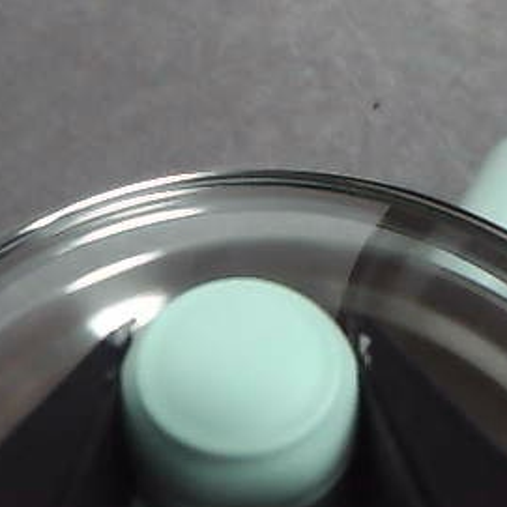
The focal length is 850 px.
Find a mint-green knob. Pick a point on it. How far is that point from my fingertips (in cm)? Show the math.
Where the fingertips would meet: at (247, 351), depth: about 12.3 cm
Mint-green knob: at (240, 399), depth: about 10.2 cm
Forward = object depth - fingertip depth = 10.2 - 12.3 = -2.1 cm
Right of the fingertips: about -0.1 cm
Down from the fingertips: about 0.1 cm
Total distance = sqrt(forward^2 + right^2 + down^2) = sqrt((-2.1)^2 + (-0.1)^2 + 0.1^2) = 2.1 cm
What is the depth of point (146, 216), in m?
0.187
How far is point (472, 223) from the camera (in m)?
0.177
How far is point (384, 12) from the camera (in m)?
0.532
